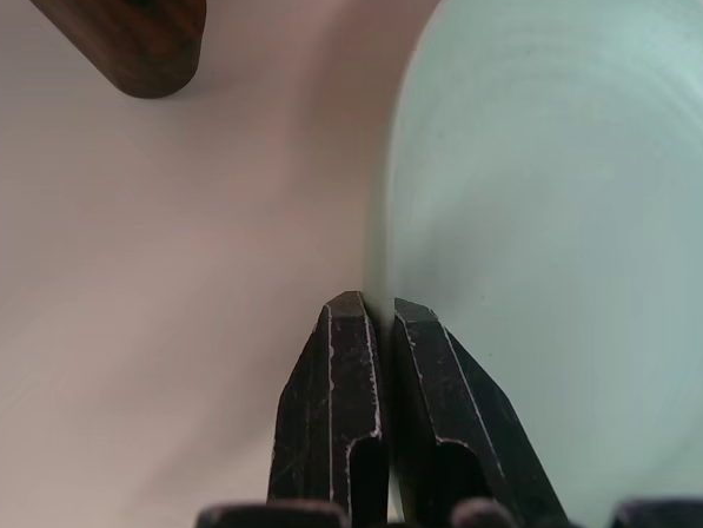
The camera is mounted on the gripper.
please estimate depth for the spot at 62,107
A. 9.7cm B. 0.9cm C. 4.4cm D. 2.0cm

A

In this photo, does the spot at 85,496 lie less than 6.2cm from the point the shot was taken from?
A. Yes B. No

B

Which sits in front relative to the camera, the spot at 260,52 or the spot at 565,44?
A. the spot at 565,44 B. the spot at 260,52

B

